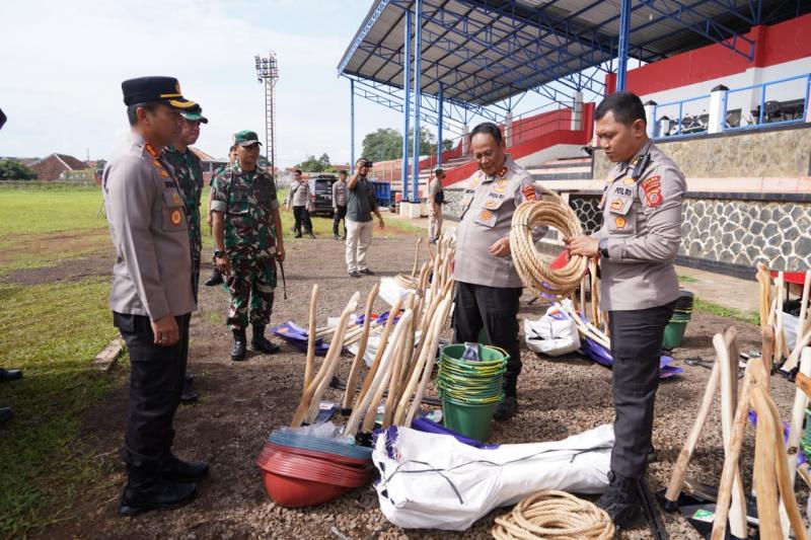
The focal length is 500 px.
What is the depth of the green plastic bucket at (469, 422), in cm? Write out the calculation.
Endpoints: (441, 408), (496, 408)
Physical span: about 33.0 cm
Apparent span = 496 - 441 = 55 px
Distance = focal length * physical span / apparent span = 500 * 33.0 / 55 = 300.0 cm
